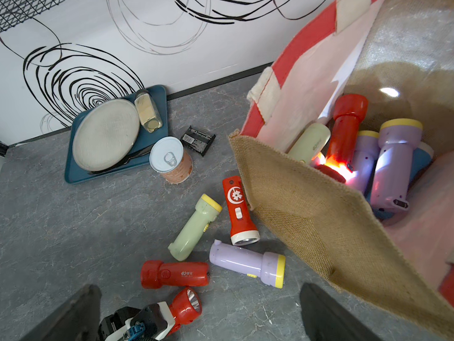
(1) Along its longest axis, how long is the red flashlight at column 181, row 274, in cm? A rough figure will do. Digits only.
Solution: 12
